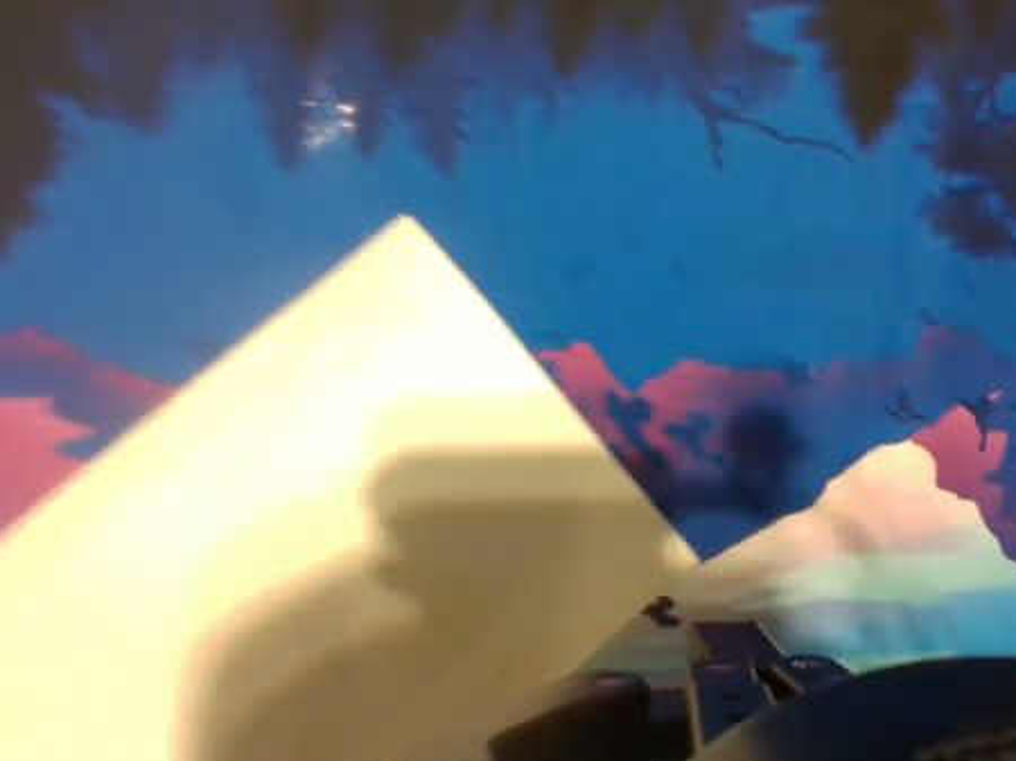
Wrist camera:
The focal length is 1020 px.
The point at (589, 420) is 0.0 cm above the table.
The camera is 33.5 cm above the table.
